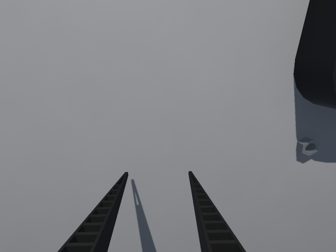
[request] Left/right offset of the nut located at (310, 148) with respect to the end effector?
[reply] 16 centimeters right
